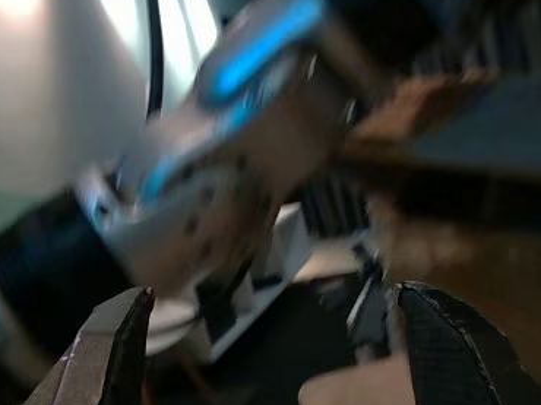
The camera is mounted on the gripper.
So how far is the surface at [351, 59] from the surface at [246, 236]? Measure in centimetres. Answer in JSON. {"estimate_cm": 7.9}
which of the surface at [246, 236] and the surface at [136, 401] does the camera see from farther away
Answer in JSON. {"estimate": "surface at [246, 236]"}
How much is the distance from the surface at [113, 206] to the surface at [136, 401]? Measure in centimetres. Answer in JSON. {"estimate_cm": 13.7}
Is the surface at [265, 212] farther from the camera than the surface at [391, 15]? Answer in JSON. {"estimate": true}
